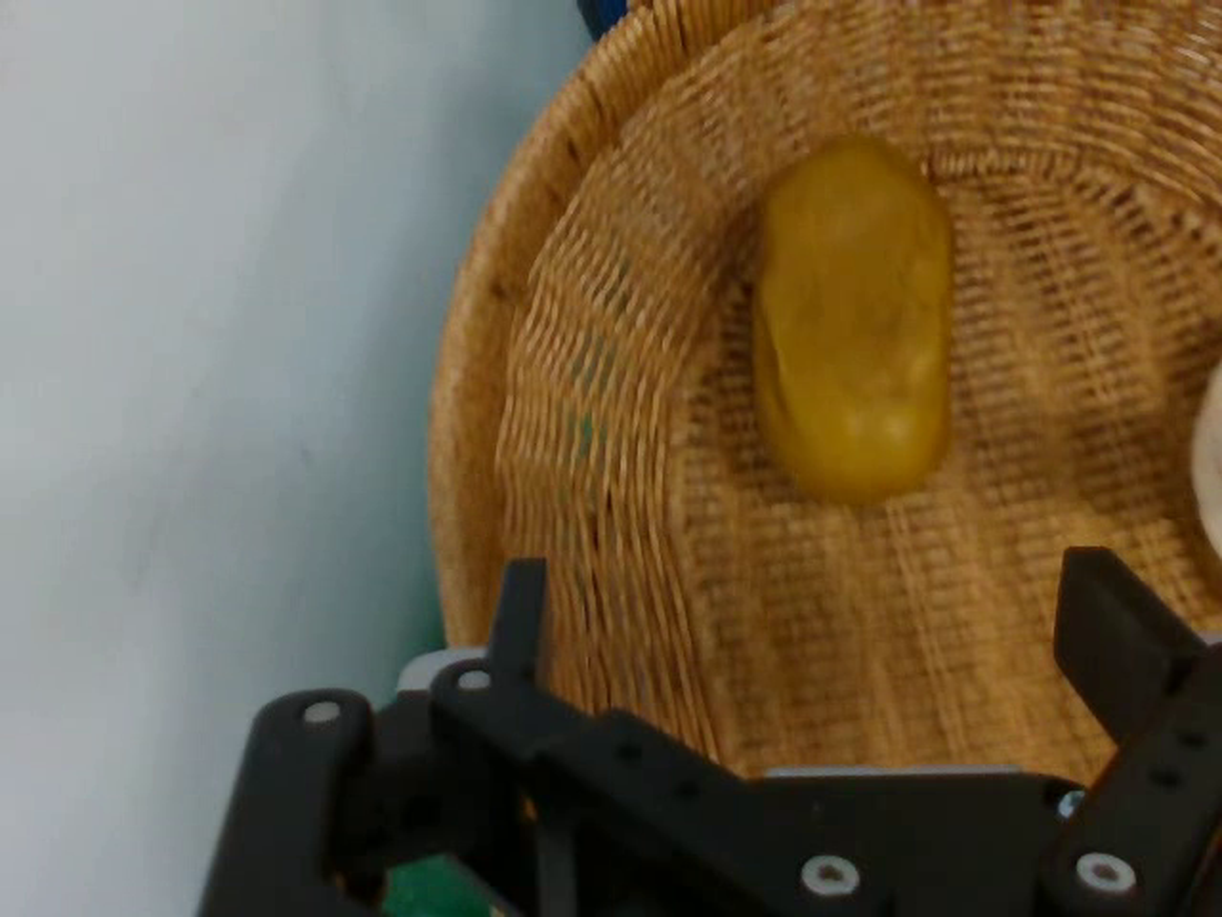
the oblong yellow-brown potato length:
9 cm.
true width of the oblong yellow-brown potato:
4 cm.
